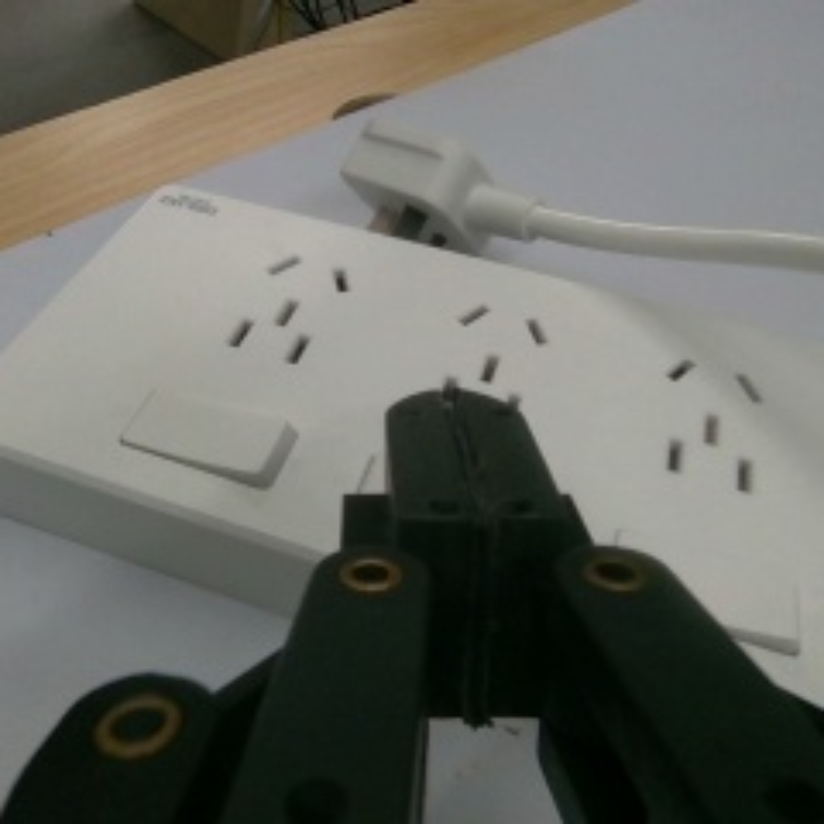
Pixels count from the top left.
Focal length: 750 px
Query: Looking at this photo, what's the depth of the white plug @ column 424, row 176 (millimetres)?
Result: 179
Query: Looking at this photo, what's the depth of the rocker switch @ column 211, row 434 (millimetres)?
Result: 133
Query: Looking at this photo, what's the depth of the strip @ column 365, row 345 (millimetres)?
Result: 152
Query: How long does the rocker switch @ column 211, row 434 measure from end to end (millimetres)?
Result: 29
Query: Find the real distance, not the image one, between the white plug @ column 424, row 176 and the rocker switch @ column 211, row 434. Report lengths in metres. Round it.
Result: 0.09
